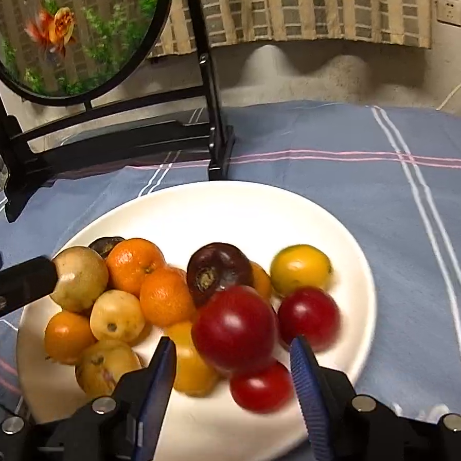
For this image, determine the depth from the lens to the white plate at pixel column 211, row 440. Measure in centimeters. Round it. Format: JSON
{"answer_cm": 15}
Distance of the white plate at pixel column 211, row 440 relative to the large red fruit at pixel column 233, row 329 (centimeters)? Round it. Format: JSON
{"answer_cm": 7}
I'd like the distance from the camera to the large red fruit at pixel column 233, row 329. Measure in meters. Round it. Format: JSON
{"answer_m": 0.14}
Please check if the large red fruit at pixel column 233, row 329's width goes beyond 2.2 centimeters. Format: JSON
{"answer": true}
